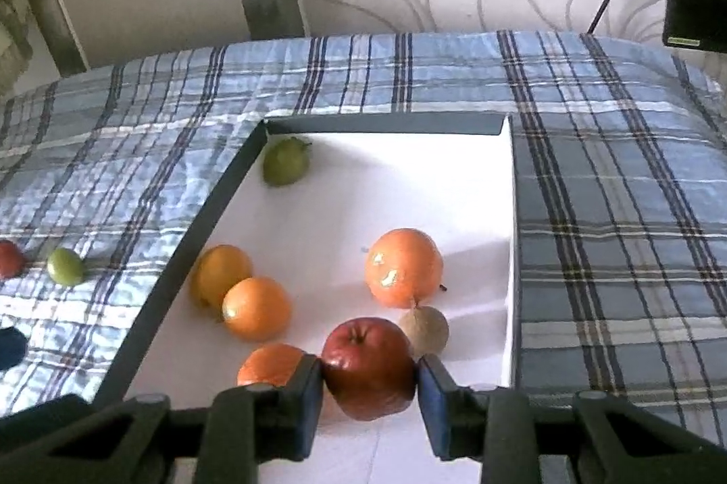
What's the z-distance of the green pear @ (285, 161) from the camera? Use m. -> around 0.338 meters
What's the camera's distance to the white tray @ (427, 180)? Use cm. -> around 32.1 centimeters
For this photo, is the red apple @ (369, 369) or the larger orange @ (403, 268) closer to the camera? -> the red apple
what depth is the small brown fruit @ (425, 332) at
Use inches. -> around 8.6 inches
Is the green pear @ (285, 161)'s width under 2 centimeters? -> no
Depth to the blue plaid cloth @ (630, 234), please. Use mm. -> around 273 millimeters
